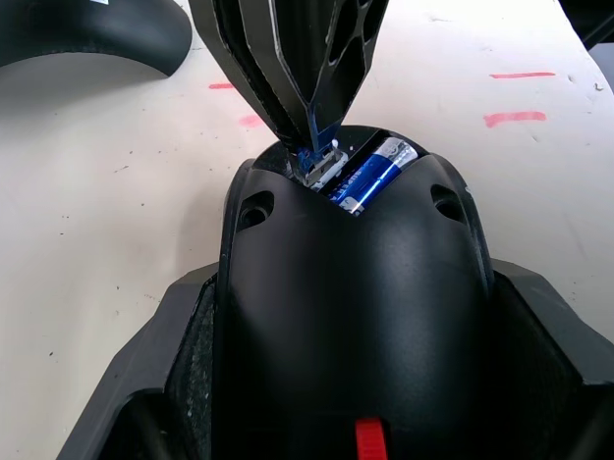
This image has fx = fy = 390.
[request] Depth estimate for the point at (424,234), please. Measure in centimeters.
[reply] Roughly 8 centimeters.
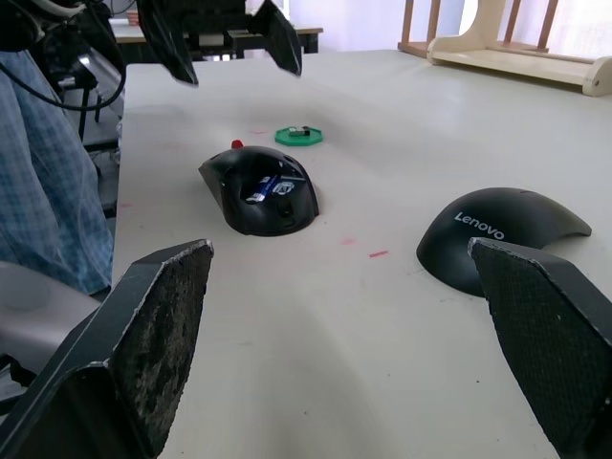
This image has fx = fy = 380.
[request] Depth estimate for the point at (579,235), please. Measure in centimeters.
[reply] Roughly 23 centimeters.
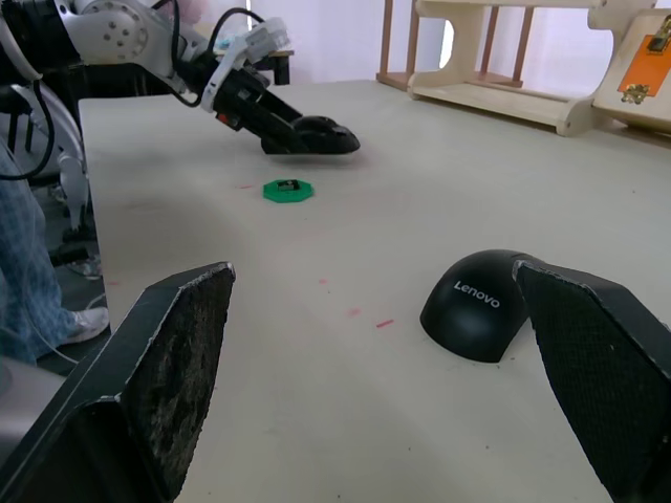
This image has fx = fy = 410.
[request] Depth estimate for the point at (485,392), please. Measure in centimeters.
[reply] Roughly 20 centimeters.
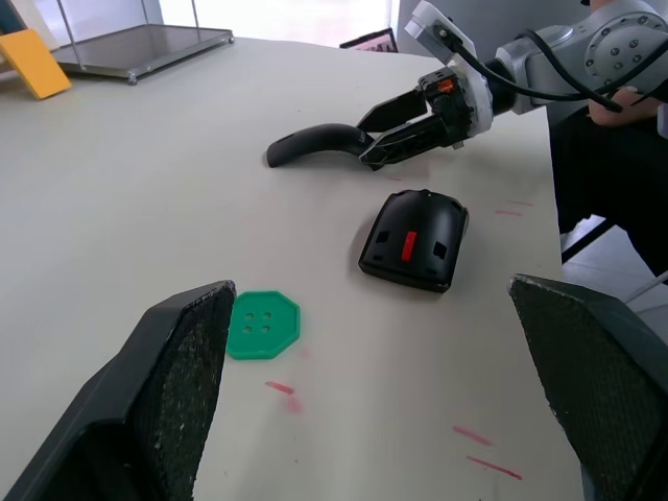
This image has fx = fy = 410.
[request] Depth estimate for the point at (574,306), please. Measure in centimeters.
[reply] Roughly 8 centimeters.
